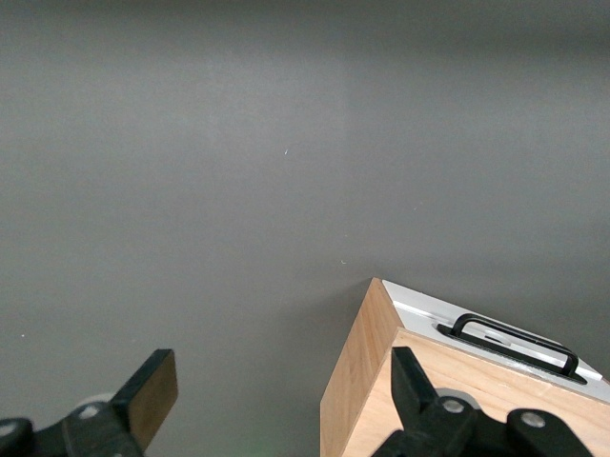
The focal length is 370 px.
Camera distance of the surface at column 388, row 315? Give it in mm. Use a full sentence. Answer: Relative to the camera, the surface at column 388, row 315 sits at a depth of 474 mm.
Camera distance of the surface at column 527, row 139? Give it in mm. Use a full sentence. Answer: Relative to the camera, the surface at column 527, row 139 sits at a depth of 575 mm.
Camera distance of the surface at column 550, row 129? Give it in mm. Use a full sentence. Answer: Relative to the camera, the surface at column 550, row 129 sits at a depth of 571 mm.
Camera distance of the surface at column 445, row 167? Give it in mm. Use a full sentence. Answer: Relative to the camera, the surface at column 445, row 167 sits at a depth of 587 mm.
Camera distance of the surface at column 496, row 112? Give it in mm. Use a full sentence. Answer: Relative to the camera, the surface at column 496, row 112 sits at a depth of 570 mm.
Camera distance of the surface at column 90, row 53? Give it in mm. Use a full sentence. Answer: Relative to the camera, the surface at column 90, row 53 sits at a depth of 574 mm.
